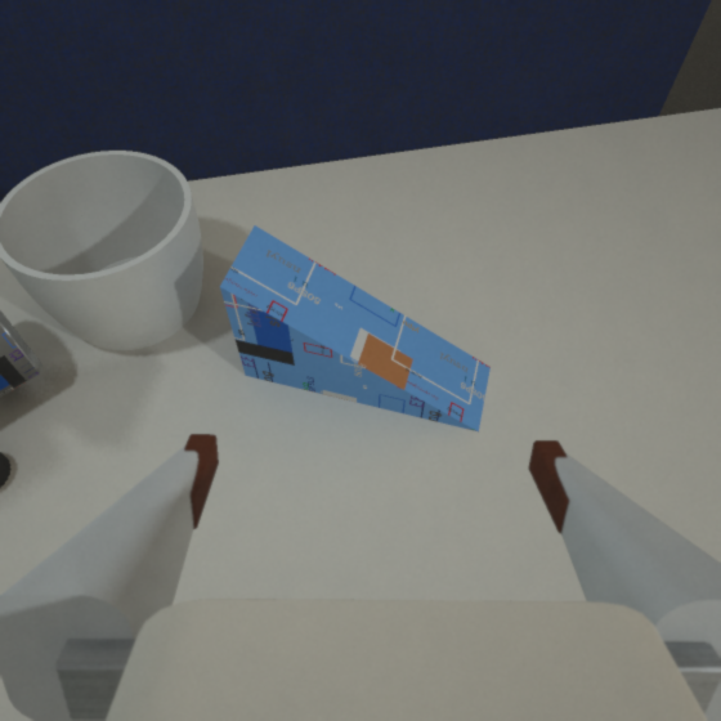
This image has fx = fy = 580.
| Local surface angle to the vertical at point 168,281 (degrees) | 4° |
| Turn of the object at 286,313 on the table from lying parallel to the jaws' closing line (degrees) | 16° |
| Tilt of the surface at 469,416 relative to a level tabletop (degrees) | 29° |
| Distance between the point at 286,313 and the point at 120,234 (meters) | 0.194m |
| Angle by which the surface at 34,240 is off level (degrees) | 85° |
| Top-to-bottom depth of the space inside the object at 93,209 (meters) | 0.085m |
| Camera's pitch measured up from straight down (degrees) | 35° |
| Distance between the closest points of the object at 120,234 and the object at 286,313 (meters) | 0.045m |
